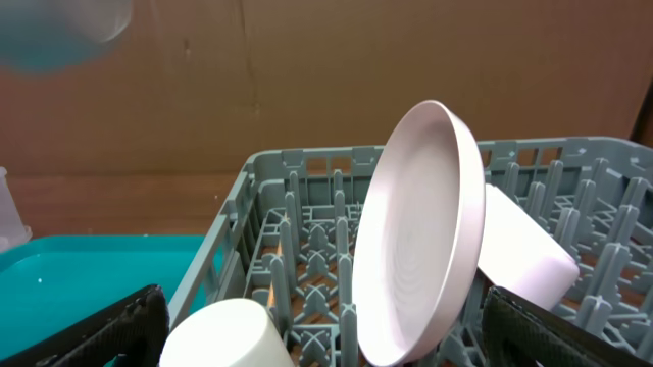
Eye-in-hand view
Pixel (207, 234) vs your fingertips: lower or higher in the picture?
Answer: higher
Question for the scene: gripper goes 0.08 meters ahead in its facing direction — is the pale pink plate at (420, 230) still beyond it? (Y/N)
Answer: Y
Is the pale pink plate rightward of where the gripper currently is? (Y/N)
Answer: Y
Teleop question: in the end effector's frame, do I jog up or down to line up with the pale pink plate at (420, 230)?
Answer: down
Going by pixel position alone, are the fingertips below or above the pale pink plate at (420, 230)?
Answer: below
